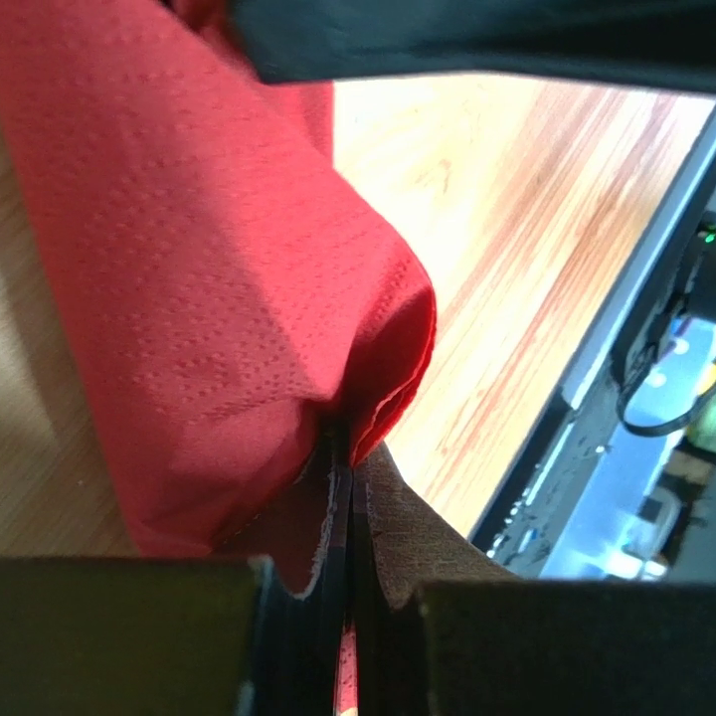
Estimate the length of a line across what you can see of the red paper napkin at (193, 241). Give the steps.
True size: about 4.4 cm
Edges: (52, 287), (353, 191)
Size in the image = sqrt((353 - 52)^2 + (287 - 191)^2) = 316 px
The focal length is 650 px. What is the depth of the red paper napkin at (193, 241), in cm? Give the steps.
Distance from the camera = focal length * true size / size in the image = 650 * 4.4 / 316 = 9.1 cm
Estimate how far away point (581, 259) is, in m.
0.26
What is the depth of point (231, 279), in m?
0.09
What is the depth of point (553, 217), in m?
0.22
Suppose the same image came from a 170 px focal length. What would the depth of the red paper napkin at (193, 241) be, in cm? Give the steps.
Distance from the camera = focal length * true size / size in the image = 170 * 4.4 / 316 = 2.4 cm
